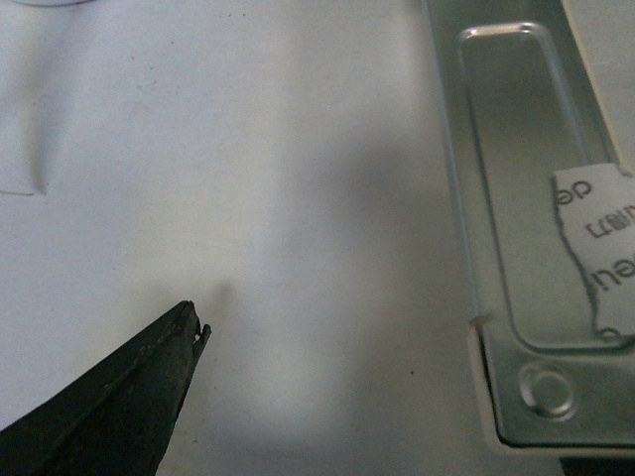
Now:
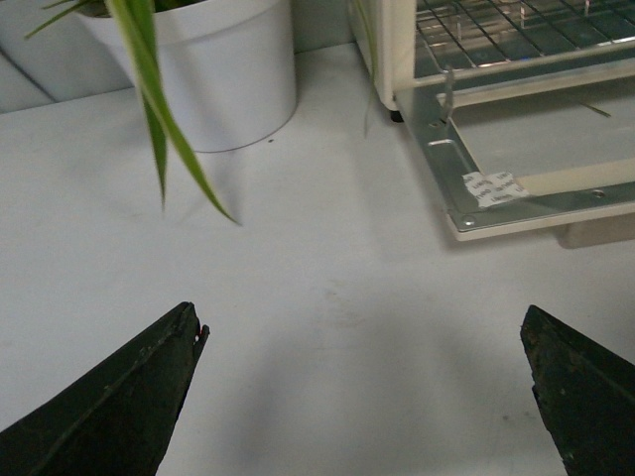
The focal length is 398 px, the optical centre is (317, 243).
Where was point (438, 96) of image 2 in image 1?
out of view
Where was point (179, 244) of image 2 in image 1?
out of view
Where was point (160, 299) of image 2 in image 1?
out of view
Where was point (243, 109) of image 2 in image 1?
out of view
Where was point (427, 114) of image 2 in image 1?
out of view
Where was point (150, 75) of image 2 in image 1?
out of view
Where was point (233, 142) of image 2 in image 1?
out of view
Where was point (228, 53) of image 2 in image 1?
out of view
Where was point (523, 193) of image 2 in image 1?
out of view
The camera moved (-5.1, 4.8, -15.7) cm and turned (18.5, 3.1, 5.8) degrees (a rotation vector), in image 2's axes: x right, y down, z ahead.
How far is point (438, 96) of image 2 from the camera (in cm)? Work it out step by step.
Same point in image 1: out of view, so can't triangulate
Depth by eye ≈ 30.0 cm
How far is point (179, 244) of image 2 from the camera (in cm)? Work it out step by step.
Same point in image 1: out of view, so can't triangulate
Depth by eye ≈ 30.0 cm
